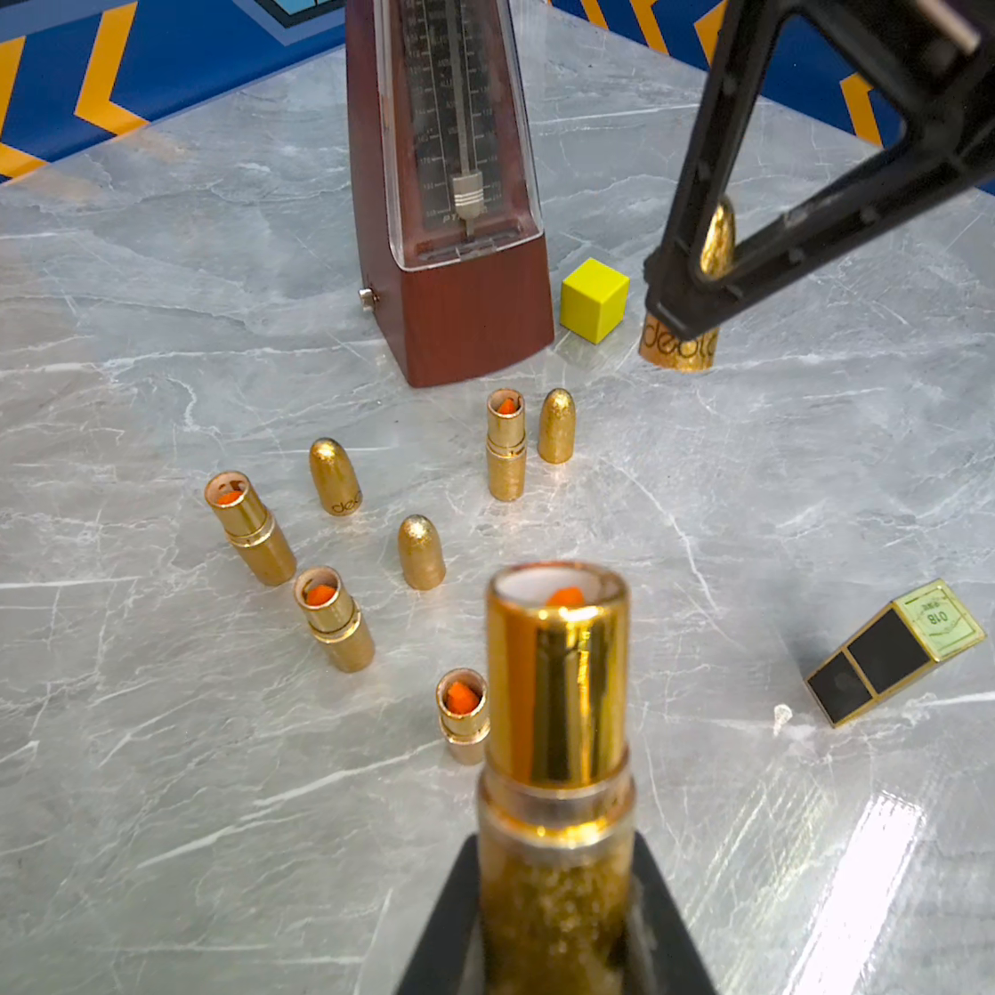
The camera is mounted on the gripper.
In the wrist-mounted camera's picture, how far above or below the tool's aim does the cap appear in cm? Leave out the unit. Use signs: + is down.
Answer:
-5.5
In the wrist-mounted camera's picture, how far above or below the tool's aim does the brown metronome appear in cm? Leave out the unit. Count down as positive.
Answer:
-9.4
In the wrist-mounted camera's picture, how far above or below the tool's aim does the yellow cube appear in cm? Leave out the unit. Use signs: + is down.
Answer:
-3.9
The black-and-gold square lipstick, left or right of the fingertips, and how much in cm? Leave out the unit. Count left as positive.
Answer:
-11.8
